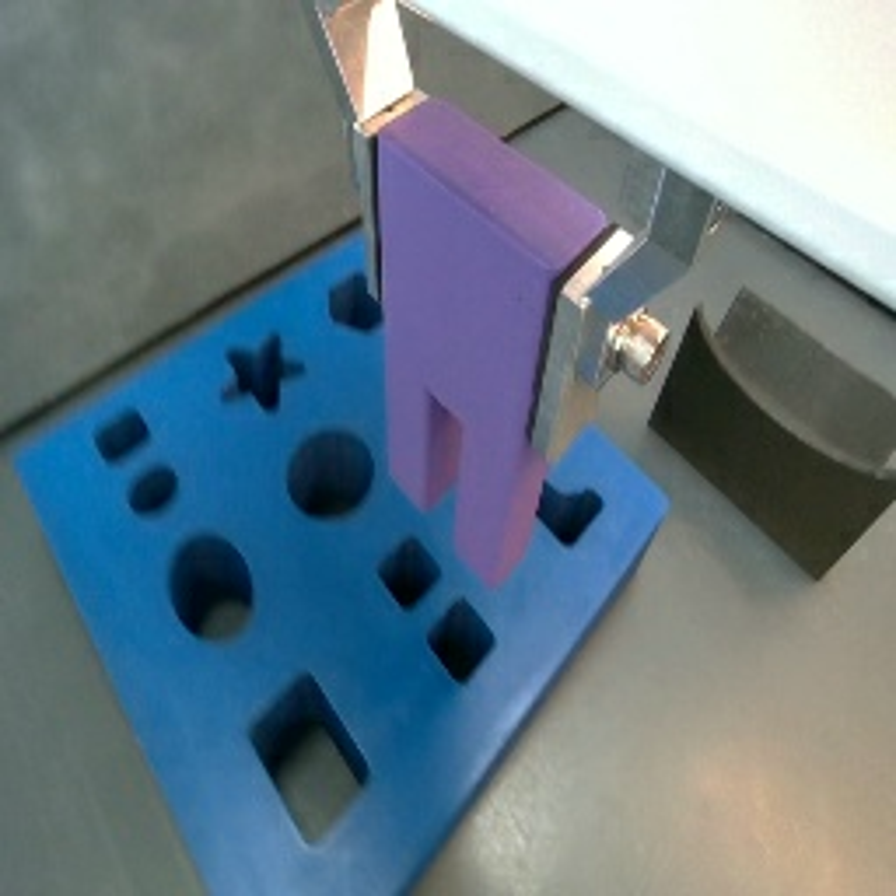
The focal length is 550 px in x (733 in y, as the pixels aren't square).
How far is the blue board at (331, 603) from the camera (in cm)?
24.3
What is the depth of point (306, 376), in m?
0.299
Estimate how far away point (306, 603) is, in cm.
23.5
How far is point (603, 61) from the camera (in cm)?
7.3
